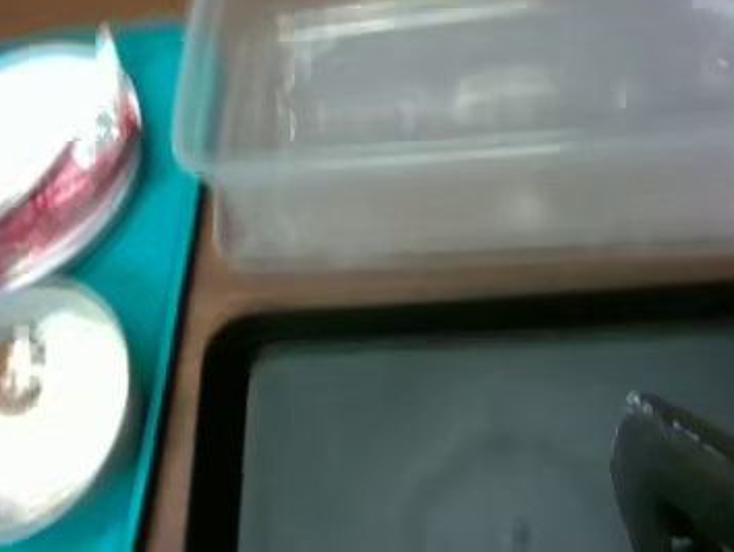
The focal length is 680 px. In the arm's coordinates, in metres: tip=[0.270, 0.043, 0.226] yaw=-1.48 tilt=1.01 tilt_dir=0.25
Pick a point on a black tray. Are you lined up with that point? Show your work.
Black tray: at (716, 326)
Where the gripper would land, going straight down: (419, 542)
Error right in the picture ≈ 0.140 m
Error up in the picture ≈ 0.084 m
Picture right, in the arm's axes = (cos(yaw), sin(yaw)) = (cos(-1.48), sin(-1.48)) = (0.091, -0.996)
Picture up, in the arm's axes = (-sin(yaw), cos(yaw)) = (0.996, 0.091)
Move = error right · picture right + error up · picture up = 0.140 · (0.091, -0.996) + 0.084 · (0.996, 0.091) = (0.096, -0.132) m
Goal = tip + move = (0.270, 0.043) + (0.096, -0.132) = (0.366, -0.089) m
Length of the move = √(0.096² + (-0.132)²) = 0.163 m
Lined up (within 0.02 m)? 0.163 ≥ 0.02, so no
